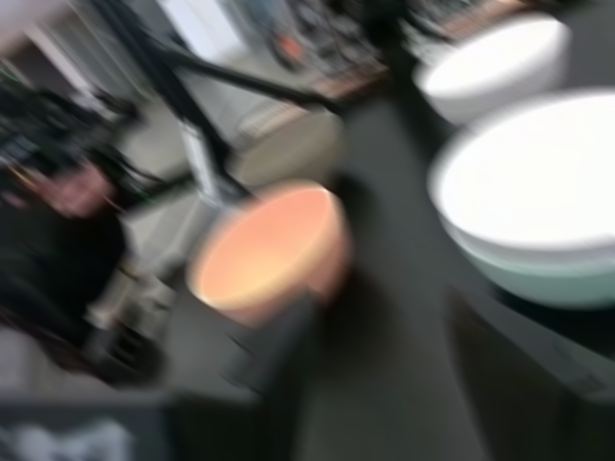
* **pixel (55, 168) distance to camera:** 0.655 metres
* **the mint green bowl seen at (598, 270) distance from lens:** 0.195 metres
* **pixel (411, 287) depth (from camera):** 0.341 metres
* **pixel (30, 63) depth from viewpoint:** 3.712 metres
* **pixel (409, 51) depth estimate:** 0.647 metres
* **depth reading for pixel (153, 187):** 0.830 metres
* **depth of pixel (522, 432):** 0.067 metres
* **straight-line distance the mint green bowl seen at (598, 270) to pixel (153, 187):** 0.784 metres
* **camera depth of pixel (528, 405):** 0.065 metres
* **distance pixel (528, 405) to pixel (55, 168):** 0.735 metres
